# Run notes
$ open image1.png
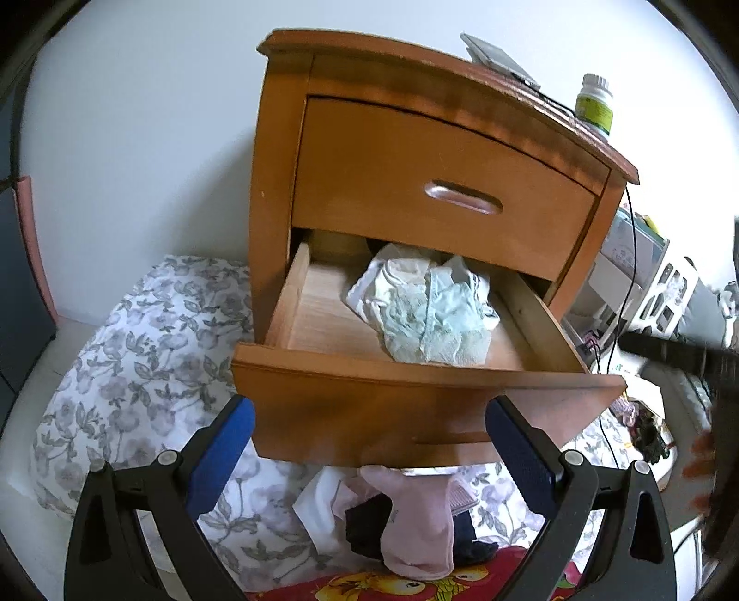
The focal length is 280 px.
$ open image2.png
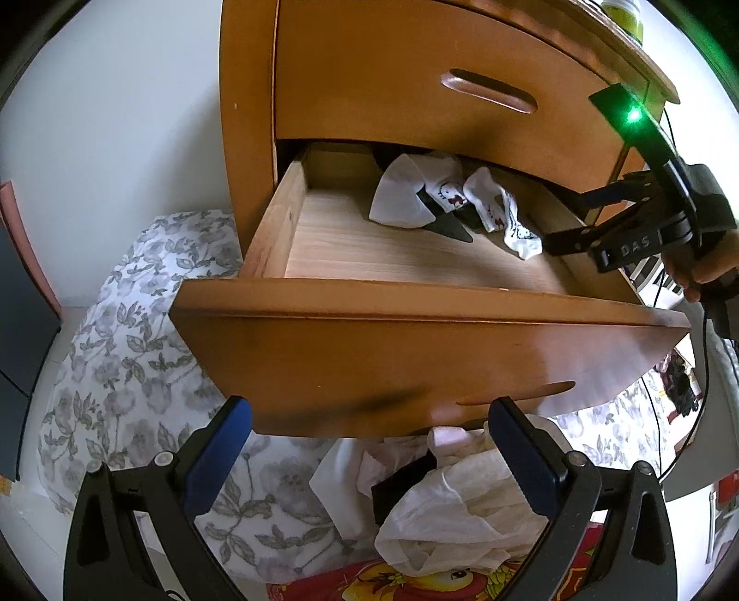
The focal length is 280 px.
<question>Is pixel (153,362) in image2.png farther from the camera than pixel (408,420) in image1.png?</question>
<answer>Yes</answer>
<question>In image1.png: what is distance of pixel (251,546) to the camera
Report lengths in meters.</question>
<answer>0.25 m</answer>
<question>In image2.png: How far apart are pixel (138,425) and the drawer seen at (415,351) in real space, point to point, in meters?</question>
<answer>0.40 m</answer>
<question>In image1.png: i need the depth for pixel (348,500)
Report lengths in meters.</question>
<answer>0.28 m</answer>
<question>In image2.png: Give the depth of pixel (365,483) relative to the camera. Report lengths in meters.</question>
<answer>0.24 m</answer>
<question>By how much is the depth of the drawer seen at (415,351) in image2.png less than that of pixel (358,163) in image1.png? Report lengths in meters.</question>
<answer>0.15 m</answer>
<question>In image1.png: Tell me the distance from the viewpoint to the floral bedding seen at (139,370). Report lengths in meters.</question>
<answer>0.39 m</answer>
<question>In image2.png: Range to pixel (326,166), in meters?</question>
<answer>0.33 m</answer>
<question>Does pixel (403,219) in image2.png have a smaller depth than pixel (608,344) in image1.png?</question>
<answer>Yes</answer>
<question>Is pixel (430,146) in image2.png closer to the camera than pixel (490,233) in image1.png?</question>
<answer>Yes</answer>
